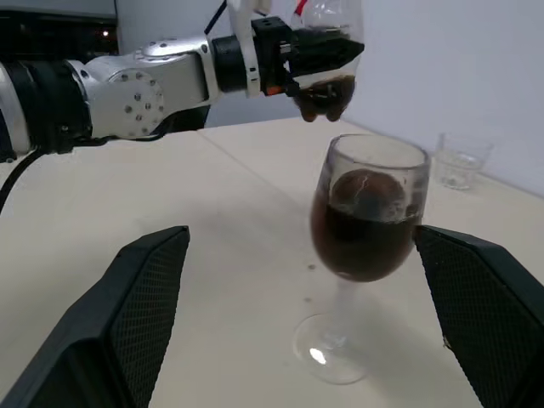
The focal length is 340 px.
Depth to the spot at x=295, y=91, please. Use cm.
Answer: 29.5
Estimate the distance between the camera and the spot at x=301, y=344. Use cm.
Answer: 26.7
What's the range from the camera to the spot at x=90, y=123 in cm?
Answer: 23.8
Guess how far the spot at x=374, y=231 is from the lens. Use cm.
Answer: 18.6
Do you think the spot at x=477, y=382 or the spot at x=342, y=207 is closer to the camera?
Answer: spot at x=477, y=382
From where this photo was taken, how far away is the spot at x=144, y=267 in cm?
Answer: 7.1
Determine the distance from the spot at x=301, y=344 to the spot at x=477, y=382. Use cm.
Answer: 20.9
